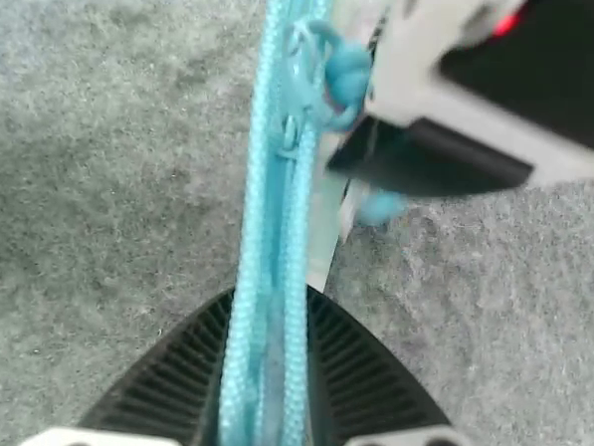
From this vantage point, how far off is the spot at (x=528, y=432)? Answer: Roughly 22.4 cm from the viewpoint.
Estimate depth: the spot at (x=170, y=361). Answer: 9.9 cm.
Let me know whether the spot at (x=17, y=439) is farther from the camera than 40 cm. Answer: no
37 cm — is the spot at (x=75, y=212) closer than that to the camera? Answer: yes
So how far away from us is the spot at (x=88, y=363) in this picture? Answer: Estimated at 17.3 cm.
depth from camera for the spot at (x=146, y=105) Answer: Close to 19.3 cm.
